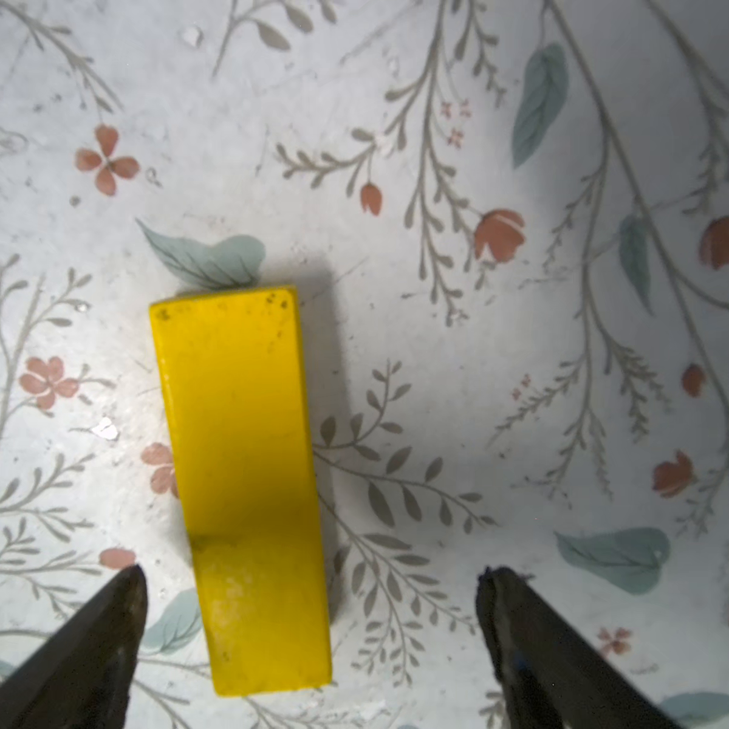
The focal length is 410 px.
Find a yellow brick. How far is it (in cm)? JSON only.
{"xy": [227, 340], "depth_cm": 8.1}
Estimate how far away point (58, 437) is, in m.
0.099
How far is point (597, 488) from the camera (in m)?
0.107
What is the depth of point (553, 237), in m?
0.093
